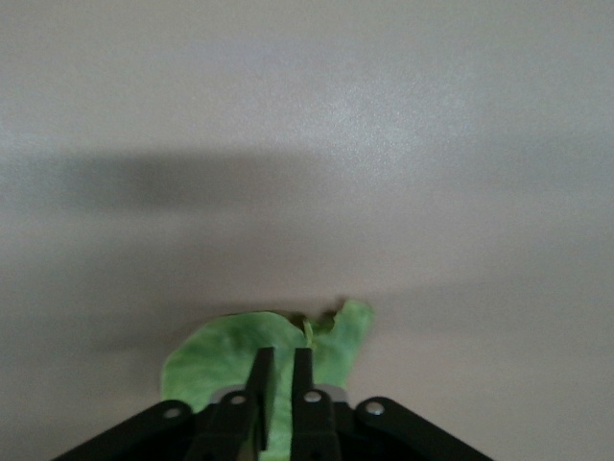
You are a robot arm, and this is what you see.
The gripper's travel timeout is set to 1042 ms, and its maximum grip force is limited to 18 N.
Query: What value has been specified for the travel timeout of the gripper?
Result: 1042 ms
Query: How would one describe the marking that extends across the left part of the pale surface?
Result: A blurry, dark horizontal band
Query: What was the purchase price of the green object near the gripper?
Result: The price of the green object cannot be determined from the photo.
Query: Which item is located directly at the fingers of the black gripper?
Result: The green, leaf-like item
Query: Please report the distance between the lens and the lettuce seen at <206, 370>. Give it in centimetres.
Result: 20.5
